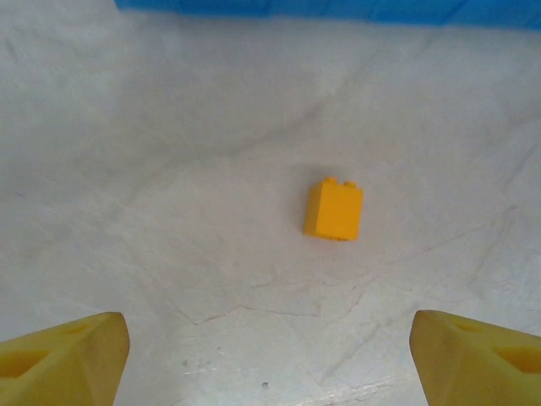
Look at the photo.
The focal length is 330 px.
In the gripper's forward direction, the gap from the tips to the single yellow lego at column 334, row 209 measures 0.142 meters.
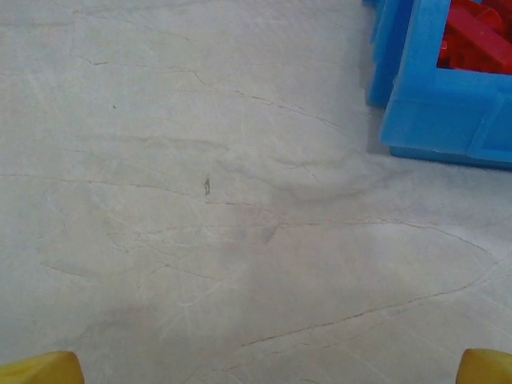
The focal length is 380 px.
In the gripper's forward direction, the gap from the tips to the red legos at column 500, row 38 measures 0.167 meters.
